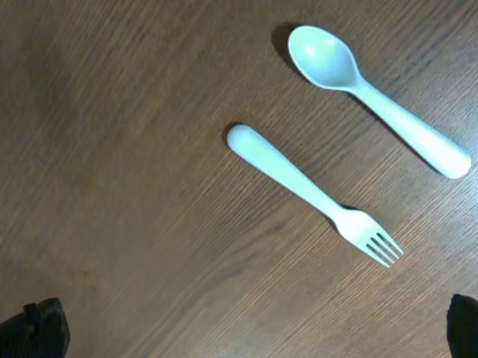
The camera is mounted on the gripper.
(1) Would the white fork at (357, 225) remain out ahead of the end effector after it moves 10 inches forward?
Solution: nope
(2) Horizontal alignment with the white fork requires moving which way, left or right?
Solution: right
